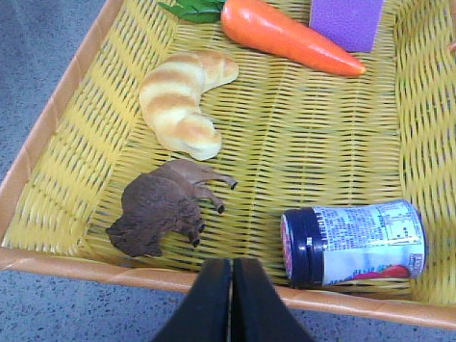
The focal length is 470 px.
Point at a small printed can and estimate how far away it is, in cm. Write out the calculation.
Pixel: (333, 246)
Edge pixels: (350, 208), (357, 279)
Size in the image = sqrt((357 - 350)^2 + (279 - 208)^2) = 71 px
Physical size: about 4.2 cm
Depth = focal length * physical size / size in the image = 470 * 4.2 / 71 = 27.8 cm
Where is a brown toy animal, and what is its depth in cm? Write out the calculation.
Pixel: (160, 205)
Edge pixels: (125, 188), (203, 227)
Size in the image = sqrt((203 - 125)^2 + (227 - 188)^2) = 87 px
Physical size: about 6.1 cm
Depth = focal length * physical size / size in the image = 470 * 6.1 / 87 = 33.0 cm
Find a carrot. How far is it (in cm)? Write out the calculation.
Pixel: (251, 22)
Edge pixels: (257, 48), (274, 8)
Size in the image = sqrt((274 - 257)^2 + (48 - 8)^2) = 43 px
Physical size: about 3.8 cm
Depth = focal length * physical size / size in the image = 470 * 3.8 / 43 = 41.5 cm
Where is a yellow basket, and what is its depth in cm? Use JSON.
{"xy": [403, 130], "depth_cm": 38.1}
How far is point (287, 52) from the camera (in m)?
0.430
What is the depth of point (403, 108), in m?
0.394
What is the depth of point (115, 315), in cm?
31.1
